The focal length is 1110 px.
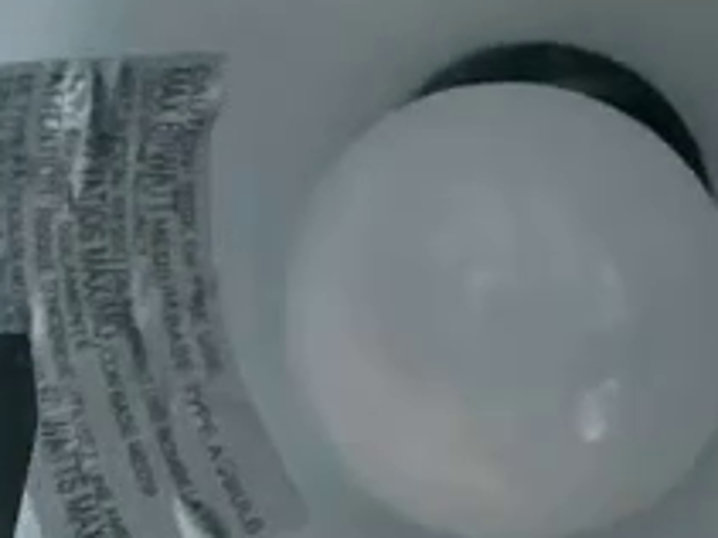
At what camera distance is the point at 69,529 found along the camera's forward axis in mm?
126

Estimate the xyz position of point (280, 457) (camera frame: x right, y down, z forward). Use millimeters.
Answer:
(-11, 25, 151)

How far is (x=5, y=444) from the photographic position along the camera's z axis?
3.88 inches

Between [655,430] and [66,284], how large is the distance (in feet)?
0.26

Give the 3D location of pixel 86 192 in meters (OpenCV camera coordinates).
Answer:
(-0.033, -0.009, 0.132)

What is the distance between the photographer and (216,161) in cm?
14.5

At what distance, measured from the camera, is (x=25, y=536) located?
0.397 feet

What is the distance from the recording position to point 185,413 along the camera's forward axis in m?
0.14

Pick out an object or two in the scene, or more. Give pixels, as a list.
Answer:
- white lightbulb (508, 328)

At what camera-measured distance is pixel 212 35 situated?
0.444 feet

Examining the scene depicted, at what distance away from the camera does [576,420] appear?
151 millimetres

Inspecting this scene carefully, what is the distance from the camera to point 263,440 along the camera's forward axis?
15.0 centimetres
